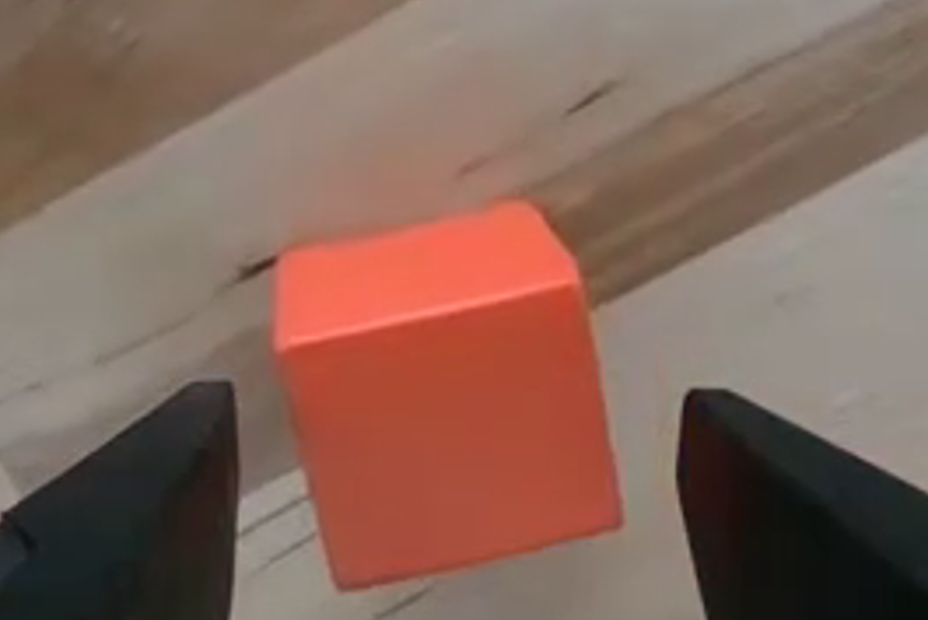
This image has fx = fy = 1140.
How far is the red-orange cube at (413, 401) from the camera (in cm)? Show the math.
Physical size ≈ 3.0 cm
Edge pixels: (297, 427), (598, 360)
Size in pixels = √((598 − 297)² + (427 − 360)²) = 308 px
Depth = focal length × physical size ÷ size in pixels = 1140 × 3.0 ÷ 308 = 11.1 cm
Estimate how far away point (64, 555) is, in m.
0.071
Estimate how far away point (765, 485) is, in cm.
8.8
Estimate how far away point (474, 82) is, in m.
0.128
